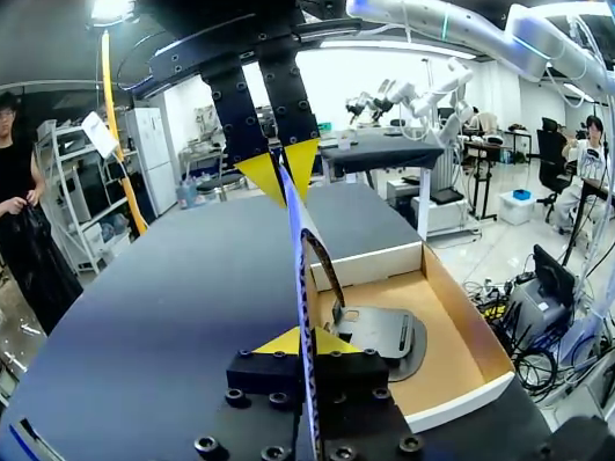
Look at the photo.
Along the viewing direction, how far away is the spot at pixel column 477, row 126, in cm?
Looks like 377.5 centimeters.
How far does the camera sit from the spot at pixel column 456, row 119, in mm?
Looks like 1413 millimeters.
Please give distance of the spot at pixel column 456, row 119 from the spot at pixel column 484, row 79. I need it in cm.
500.7 centimeters or so.
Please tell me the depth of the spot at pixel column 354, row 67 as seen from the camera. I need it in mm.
Roughly 3997 millimeters from the viewpoint.
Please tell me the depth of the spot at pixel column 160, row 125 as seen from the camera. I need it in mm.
It's about 3665 millimeters away.
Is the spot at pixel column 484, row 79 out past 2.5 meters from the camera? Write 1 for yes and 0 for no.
1
